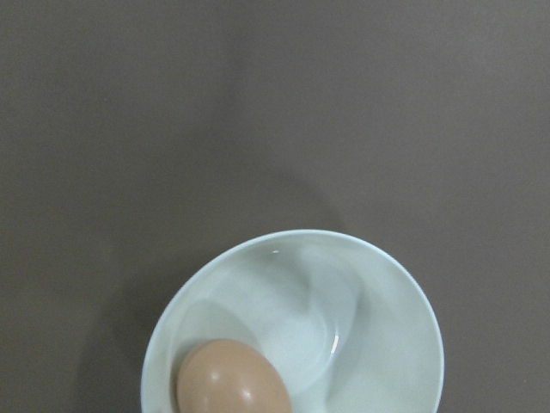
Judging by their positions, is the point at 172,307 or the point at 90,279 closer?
the point at 172,307

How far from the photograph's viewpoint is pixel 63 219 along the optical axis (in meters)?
0.17

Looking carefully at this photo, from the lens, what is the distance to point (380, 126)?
0.19 m

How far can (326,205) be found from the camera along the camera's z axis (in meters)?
0.19

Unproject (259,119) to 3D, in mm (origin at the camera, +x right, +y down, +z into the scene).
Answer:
(-7, -41, 183)

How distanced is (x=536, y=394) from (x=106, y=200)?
0.826 ft

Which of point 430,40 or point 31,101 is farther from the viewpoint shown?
point 430,40

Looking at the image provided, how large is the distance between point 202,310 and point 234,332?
0.72 inches

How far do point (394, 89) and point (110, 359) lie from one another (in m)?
0.18

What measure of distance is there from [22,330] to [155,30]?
14.2 centimetres

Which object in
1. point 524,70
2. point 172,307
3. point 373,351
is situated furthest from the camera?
point 524,70

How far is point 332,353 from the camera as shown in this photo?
0.613 ft

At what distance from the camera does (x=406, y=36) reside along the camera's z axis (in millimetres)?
191

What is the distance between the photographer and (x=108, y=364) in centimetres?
18.1

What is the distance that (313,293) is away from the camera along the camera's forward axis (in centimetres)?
18.4

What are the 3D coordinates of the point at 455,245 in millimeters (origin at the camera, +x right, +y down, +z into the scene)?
(93, 19, 207)

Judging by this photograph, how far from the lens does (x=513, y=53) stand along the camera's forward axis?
20.2 cm

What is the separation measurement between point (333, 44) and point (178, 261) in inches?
4.84

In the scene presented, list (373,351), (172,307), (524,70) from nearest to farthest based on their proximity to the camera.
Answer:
(172,307) < (373,351) < (524,70)

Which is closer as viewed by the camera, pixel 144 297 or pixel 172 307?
pixel 172 307

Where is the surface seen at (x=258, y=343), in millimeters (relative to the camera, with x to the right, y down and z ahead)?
(-8, 61, 182)

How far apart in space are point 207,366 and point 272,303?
0.133 ft

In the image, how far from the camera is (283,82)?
0.18 meters
